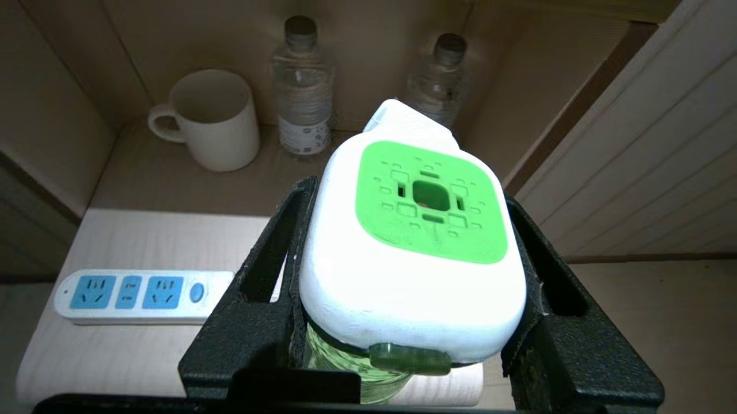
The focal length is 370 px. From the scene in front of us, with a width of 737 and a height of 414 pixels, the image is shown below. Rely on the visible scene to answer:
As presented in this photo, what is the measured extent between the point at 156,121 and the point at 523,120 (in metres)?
0.429

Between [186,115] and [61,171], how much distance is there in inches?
5.61

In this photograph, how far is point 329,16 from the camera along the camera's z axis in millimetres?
386

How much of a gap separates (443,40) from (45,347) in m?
0.509

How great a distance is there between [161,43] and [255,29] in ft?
0.356

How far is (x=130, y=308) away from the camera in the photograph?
371mm

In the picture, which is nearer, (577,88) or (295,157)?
(577,88)

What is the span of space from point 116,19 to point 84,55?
6.2 cm

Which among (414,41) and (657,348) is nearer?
(414,41)

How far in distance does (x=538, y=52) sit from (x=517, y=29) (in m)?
0.054

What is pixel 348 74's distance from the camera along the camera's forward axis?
1.471 ft

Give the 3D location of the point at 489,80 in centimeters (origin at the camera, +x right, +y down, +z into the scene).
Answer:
(14.2, -15.4, 44.1)

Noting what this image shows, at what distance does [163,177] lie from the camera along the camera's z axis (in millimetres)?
488

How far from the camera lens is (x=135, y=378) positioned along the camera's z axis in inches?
14.41

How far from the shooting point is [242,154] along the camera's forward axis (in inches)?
18.87

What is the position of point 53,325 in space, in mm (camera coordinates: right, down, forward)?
(-327, 121, 380)

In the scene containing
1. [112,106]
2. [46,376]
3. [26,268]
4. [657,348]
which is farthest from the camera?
[657,348]

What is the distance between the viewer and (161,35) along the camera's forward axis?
40.0 centimetres

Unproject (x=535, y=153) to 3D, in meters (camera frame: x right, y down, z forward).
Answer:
(0.155, -0.052, 0.346)

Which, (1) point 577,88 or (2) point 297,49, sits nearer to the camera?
(1) point 577,88

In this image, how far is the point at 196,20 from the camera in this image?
0.385 metres

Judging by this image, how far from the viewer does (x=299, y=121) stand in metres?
0.431

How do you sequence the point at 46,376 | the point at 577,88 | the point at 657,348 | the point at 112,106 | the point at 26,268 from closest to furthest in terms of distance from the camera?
1. the point at 577,88
2. the point at 46,376
3. the point at 112,106
4. the point at 26,268
5. the point at 657,348
